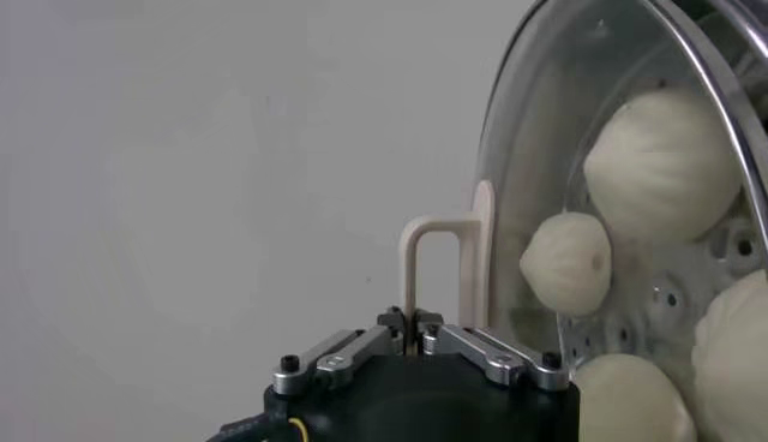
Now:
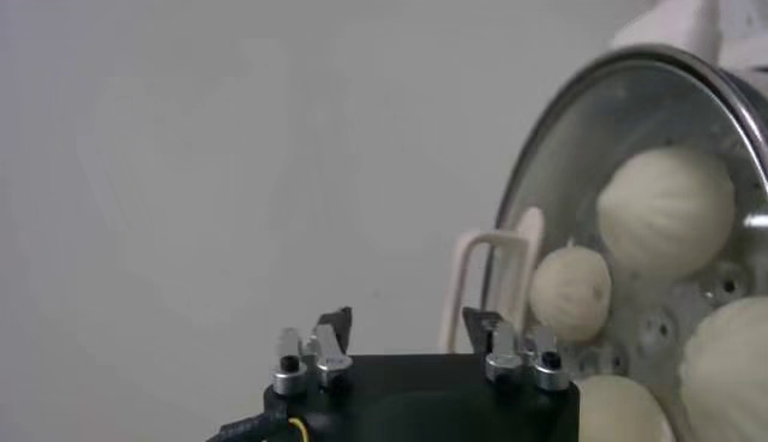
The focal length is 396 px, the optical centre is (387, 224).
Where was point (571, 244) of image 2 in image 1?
[566, 210]
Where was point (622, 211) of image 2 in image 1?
[611, 173]
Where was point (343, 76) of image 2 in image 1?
[307, 53]
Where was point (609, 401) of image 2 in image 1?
[615, 387]
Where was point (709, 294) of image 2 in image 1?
[722, 260]
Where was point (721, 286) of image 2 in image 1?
[735, 248]
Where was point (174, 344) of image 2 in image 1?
[175, 354]
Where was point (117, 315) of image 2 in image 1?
[113, 332]
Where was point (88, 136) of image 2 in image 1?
[50, 153]
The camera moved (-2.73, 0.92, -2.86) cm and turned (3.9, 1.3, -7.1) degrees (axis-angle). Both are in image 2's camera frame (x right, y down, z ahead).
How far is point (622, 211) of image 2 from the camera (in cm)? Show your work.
Match in image 1: (611, 173)
Lens distortion: small
With the camera's turn undone = (611, 173) rotated by (-3.9, -1.3, 7.1) degrees = (601, 228)
Disparity in x = 601 − 622 = -21 px
Pixels from centre = 601 − 387 = 214 px
Depth = (focal length × move right − pixels from centre × move ahead) / disparity = (396 × (-2.73) − 214 × (-2.86)) / (-21) = (-1081.08 − (-612.04)) / (-21) = -469.04 / (-21) = 22.3 cm
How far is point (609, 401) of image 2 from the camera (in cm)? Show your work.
Match in image 1: (615, 387)
Lens distortion: small
With the camera's turn undone = (615, 387) rotated by (-3.9, -1.3, 7.1) degrees = (587, 445)
Disparity in y = 445 − 401 = 44 px
Pixels from centre = 445 − 224 = 221 px
Depth = (focal length × move down − pixels from centre × move ahead) / disparity = (396 × 0.92 − 221 × (-2.86)) / 44 = (364.32 − (-632.06)) / 44 = 996.38 / 44 = 22.6 cm
